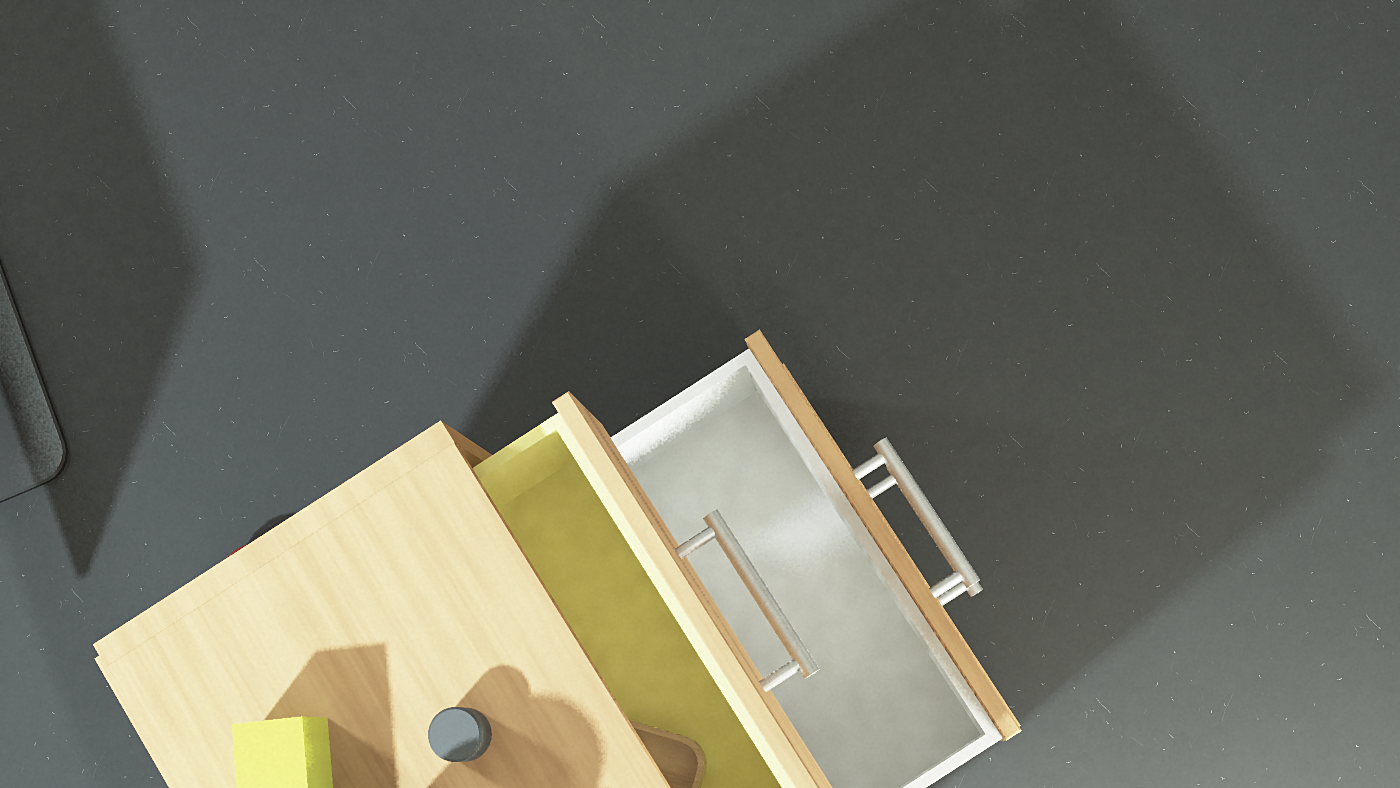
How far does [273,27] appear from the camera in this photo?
1.988m

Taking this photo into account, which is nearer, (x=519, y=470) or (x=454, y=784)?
(x=454, y=784)

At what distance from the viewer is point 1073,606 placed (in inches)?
73.11

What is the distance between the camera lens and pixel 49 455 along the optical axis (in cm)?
194.1

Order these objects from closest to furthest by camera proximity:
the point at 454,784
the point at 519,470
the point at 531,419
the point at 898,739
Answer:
the point at 454,784 → the point at 519,470 → the point at 898,739 → the point at 531,419

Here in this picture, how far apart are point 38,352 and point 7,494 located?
0.122m

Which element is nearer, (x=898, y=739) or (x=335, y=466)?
(x=898, y=739)

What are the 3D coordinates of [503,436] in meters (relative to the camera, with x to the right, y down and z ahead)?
(-0.160, 0.035, 1.919)

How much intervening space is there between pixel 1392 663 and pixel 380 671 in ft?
2.817

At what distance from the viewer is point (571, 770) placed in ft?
4.434

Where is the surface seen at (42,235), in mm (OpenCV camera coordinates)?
(-554, -133, 1980)

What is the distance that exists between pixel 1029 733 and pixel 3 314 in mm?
911

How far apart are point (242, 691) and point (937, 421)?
704 millimetres

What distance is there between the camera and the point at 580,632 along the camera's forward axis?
5.020ft

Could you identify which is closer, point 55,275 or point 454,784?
point 454,784

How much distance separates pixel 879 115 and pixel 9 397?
2.483ft

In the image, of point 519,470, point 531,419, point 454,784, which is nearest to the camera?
point 454,784

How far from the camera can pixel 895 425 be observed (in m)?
1.891

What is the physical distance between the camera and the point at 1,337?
1.960 metres

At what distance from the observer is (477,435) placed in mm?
1921

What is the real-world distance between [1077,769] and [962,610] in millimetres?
152

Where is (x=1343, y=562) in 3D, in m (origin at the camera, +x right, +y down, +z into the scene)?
(0.504, 0.132, 1.843)

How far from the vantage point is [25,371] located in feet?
6.410
